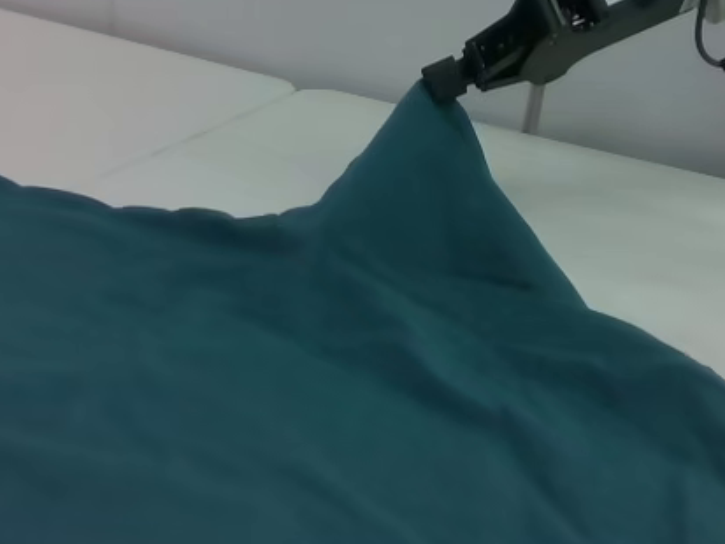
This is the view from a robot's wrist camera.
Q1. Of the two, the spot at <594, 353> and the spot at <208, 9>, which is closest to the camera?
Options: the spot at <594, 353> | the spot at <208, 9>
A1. the spot at <594, 353>

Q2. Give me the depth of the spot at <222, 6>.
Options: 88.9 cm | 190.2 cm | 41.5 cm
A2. 88.9 cm

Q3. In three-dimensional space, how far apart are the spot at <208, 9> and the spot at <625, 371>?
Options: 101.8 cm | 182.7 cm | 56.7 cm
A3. 56.7 cm

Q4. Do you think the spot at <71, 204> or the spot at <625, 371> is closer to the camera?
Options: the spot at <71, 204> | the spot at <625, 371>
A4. the spot at <625, 371>

